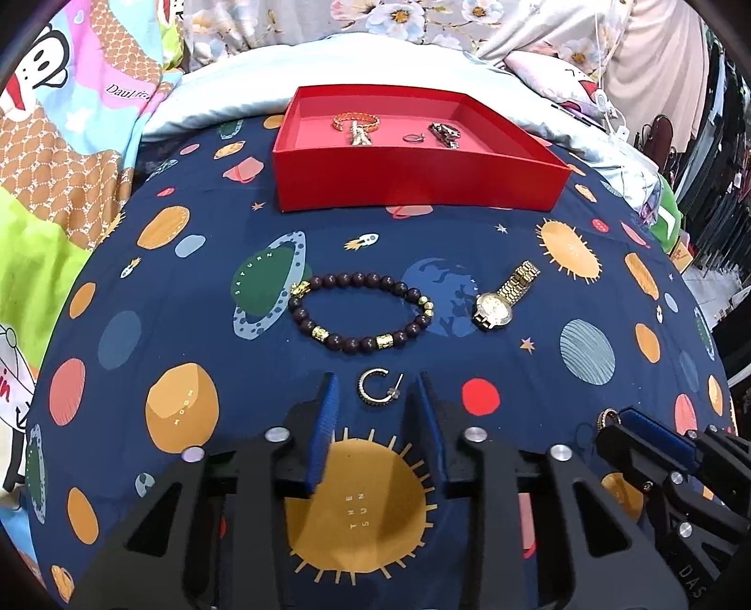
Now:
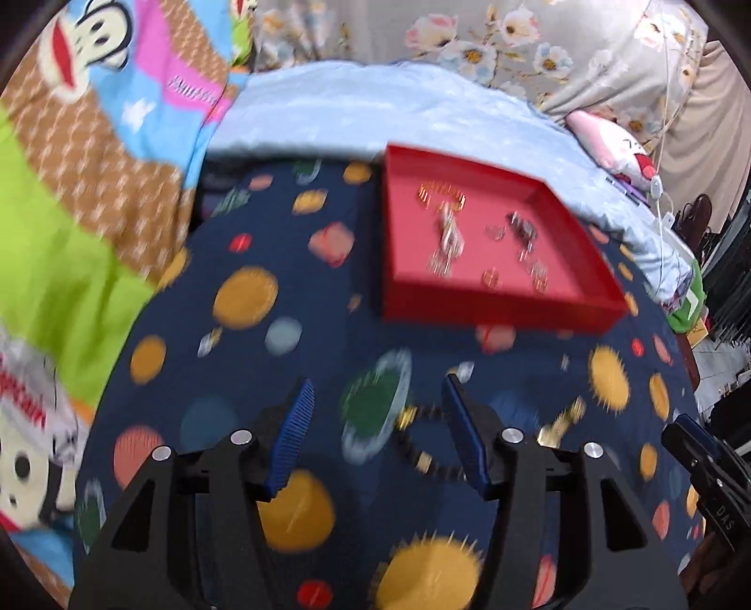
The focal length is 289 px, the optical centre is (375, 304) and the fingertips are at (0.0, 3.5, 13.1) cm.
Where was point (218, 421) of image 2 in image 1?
[126, 331]
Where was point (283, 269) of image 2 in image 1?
[196, 202]
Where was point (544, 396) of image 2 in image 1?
[481, 264]
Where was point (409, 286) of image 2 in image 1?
[295, 155]
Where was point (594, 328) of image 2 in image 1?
[538, 202]
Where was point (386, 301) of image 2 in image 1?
[280, 188]
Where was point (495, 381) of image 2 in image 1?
[412, 247]
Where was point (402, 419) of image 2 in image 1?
[295, 291]
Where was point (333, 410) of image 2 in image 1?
[225, 297]
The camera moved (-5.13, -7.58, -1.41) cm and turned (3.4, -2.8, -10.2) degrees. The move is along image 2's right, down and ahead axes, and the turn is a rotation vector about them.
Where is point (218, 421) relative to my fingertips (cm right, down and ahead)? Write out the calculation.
Same point in image 1: (126, 331)
Lens distortion: too large to triangulate
Depth: about 15.0 cm
Right of the camera: about -9.7 cm
Down from the camera: about 7.2 cm
Offset = (right, down, depth) - fingertips = (-9.7, 7.2, 15.0) - (0.0, 3.5, 13.1) = (-9.7, 3.7, 1.9) cm
Between the fingers? no
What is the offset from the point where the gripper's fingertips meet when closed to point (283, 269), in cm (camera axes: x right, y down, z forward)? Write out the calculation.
Same point in image 1: (196, 202)
Lens distortion: too large to triangulate
Depth: about 23.4 cm
Right of the camera: about -7.7 cm
Down from the camera: about -3.0 cm
Offset = (right, down, depth) - fingertips = (-7.7, -3.0, 23.4) - (0.0, 3.5, 13.1) = (-7.7, -6.5, 10.3) cm
Between the fingers? no
